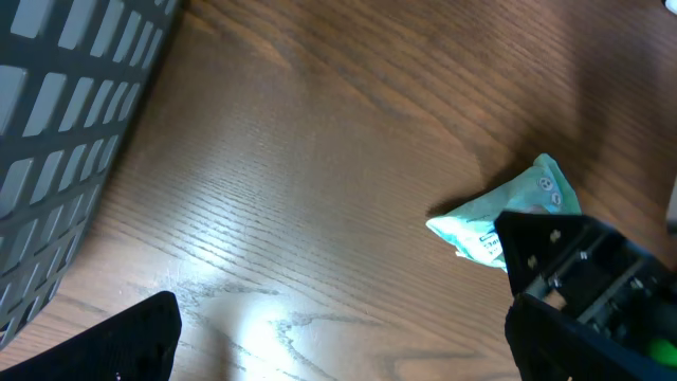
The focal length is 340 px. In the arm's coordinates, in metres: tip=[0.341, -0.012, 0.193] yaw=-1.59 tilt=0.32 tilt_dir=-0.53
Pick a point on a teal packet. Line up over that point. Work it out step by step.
Teal packet: pixel (536, 192)
Spot straight below the gripper: (302, 188)
Error right in the image ≈ 0.192 m
Error up in the image ≈ 0.001 m
Image right, in the arm's axes = (cos(yaw), sin(yaw)) = (cos(-1.59), sin(-1.59)) = (-0.019, -1.000)
Image up, in the arm's axes = (-sin(yaw), cos(yaw)) = (1.000, -0.019)
Move = error right × image right + error up × image up = 0.192 × (-0.019, -1.000) + 0.001 × (1.000, -0.019) = (-0.003, -0.192) m
Target = tip + move = (0.341, -0.012) + (-0.003, -0.192) = (0.338, -0.204) m
Distance to move = √((-0.003)² + (-0.192)²) = 0.192 m
Lined up before the move (within 0.02 m)? 0.192 ≥ 0.02, so no
